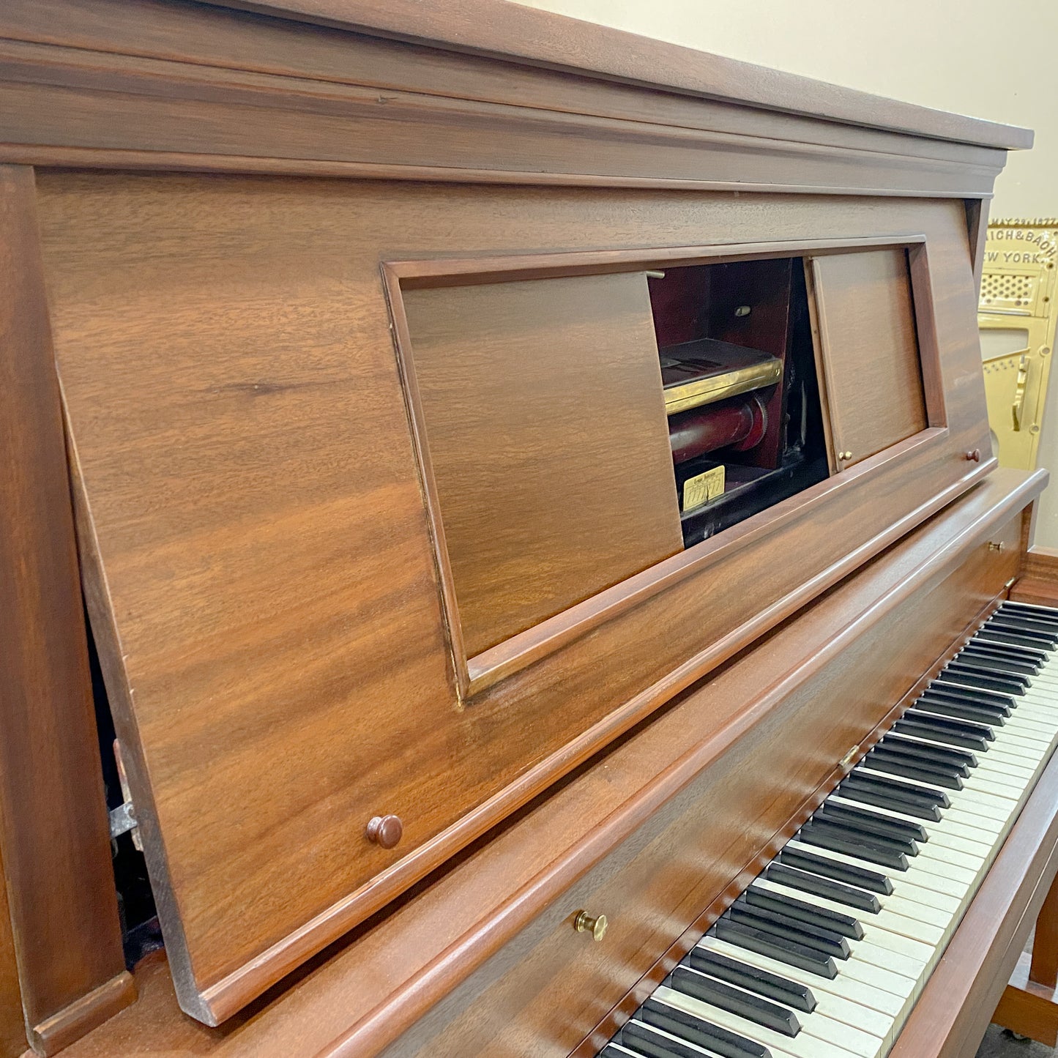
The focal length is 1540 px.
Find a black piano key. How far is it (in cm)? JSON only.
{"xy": [751, 977], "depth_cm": 95.3}
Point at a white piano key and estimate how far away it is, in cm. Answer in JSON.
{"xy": [865, 917], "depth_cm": 102.7}
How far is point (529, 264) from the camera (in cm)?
87.2
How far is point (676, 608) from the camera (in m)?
0.997
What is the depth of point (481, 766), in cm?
83.5
